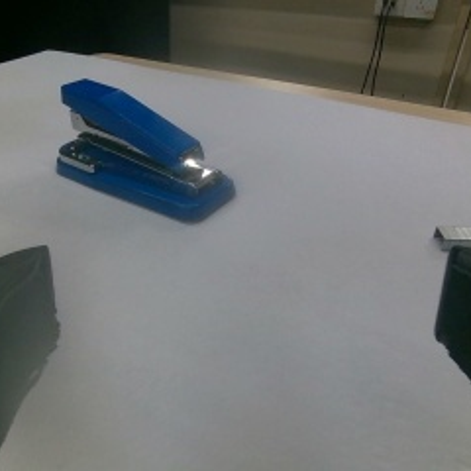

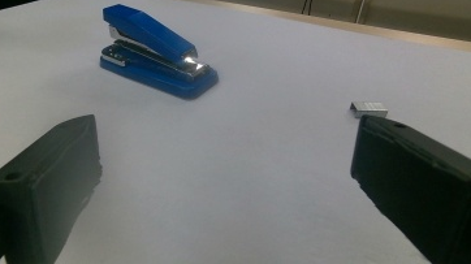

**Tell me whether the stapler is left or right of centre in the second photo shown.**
Left

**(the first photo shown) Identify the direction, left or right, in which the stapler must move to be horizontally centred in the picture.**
Right

